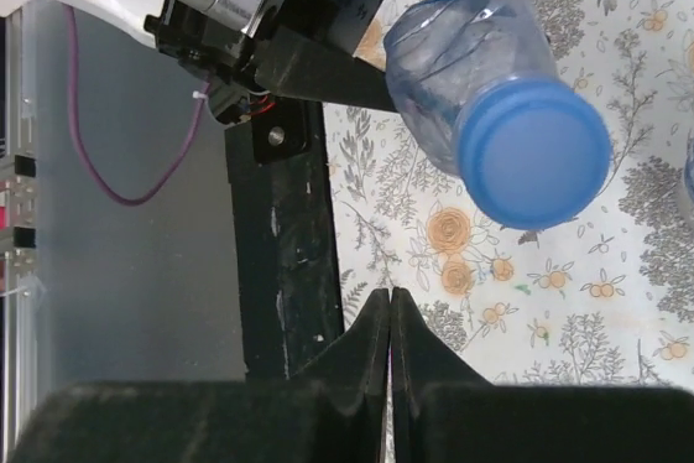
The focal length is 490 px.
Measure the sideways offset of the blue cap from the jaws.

31 mm right

